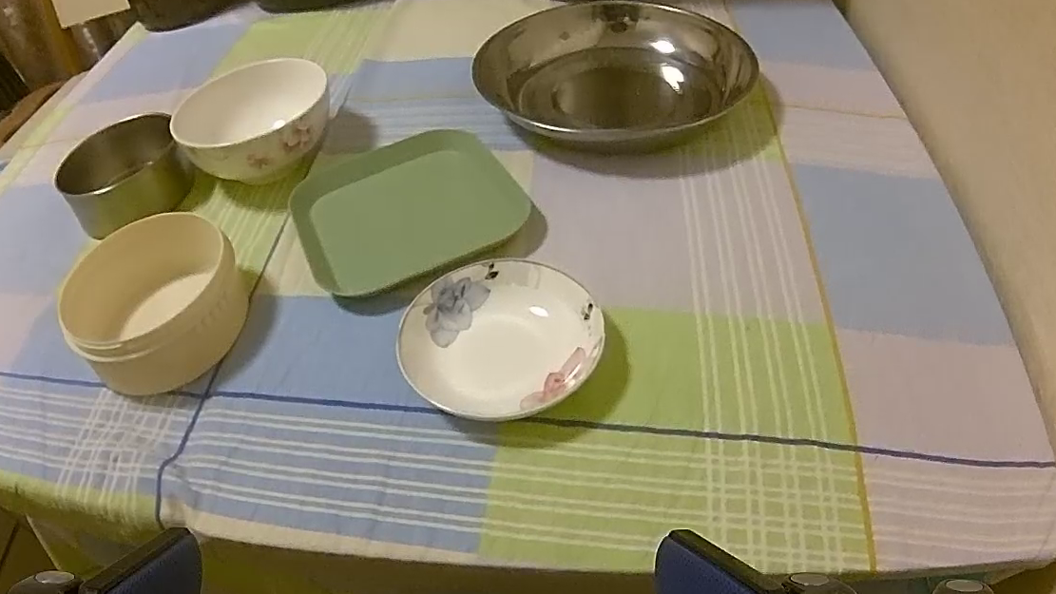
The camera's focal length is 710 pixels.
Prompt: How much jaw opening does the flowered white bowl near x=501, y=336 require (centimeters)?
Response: 10.5 centimeters

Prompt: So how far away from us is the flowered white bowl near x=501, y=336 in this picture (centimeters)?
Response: 37.1 centimeters

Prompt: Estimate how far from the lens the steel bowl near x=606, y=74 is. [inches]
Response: 20.2 inches

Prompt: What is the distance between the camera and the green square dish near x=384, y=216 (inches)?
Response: 18.0 inches

